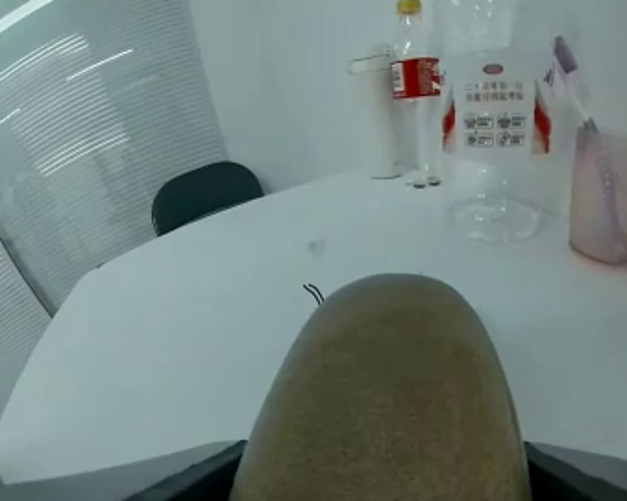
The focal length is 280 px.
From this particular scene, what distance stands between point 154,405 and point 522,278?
27.8 centimetres

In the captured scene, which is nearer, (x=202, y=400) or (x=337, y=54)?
(x=202, y=400)

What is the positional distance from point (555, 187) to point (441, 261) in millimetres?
122

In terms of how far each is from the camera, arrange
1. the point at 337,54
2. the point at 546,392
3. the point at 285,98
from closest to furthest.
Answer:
1. the point at 546,392
2. the point at 337,54
3. the point at 285,98

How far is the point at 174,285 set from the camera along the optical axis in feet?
1.022

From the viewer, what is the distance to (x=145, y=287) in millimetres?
334

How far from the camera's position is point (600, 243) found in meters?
0.153

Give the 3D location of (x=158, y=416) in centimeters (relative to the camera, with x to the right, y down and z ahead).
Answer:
(-10.7, 10.1, 15.7)

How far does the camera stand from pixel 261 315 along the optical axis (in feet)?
0.716

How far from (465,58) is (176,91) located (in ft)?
4.057

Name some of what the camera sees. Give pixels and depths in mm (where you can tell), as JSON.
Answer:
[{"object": "translucent pink cup", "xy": [616, 196], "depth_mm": 138}, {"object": "clear bottle", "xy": [496, 61]}, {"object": "plain white counter", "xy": [195, 339], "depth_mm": 216}, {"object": "smaller bottle", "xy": [415, 82], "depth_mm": 311}]

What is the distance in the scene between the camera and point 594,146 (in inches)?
5.81

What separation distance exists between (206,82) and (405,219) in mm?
1162

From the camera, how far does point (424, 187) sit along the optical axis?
379 millimetres

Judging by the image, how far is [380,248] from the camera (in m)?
0.258

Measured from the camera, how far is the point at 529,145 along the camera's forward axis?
0.534 ft

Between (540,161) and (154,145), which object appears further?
(154,145)

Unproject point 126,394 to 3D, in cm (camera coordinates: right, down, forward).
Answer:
(-14.6, 9.9, 18.2)
